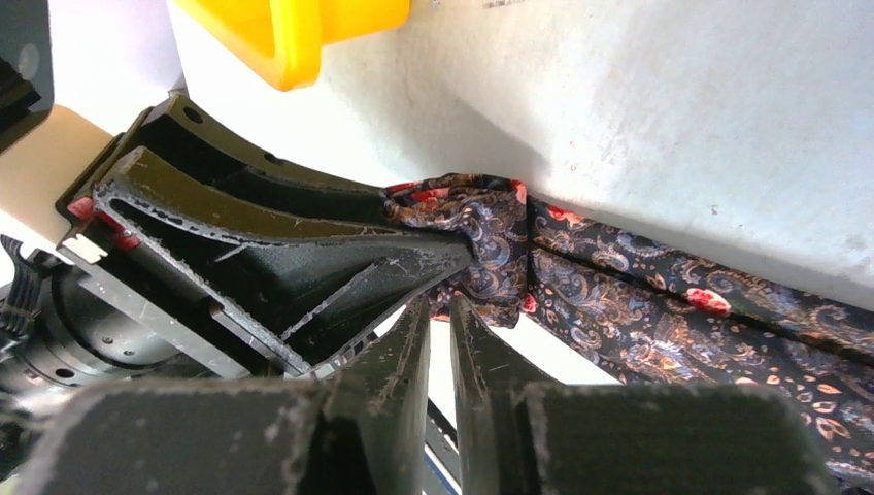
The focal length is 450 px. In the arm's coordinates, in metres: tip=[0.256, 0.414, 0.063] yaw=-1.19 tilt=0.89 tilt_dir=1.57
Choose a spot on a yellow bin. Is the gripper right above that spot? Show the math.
Yellow bin: at (283, 57)
Where the gripper would land: (518, 255)
Error right in the picture ≈ -0.062 m
Error up in the picture ≈ 0.070 m
Picture right, in the arm's axes = (cos(yaw), sin(yaw)) = (cos(-1.19), sin(-1.19)) = (0.372, -0.928)
Picture up, in the arm's axes = (-sin(yaw), cos(yaw)) = (0.928, 0.372)
Move = error right × picture right + error up × picture up = -0.062 × (0.372, -0.928) + 0.070 × (0.928, 0.372) = (0.042, 0.084) m
Target = tip + move = (0.256, 0.414) + (0.042, 0.084) = (0.298, 0.498) m
Distance to move = √(0.042² + 0.084²) = 0.094 m
Lined up (within 0.02 m)? 0.094 ≥ 0.02, so no
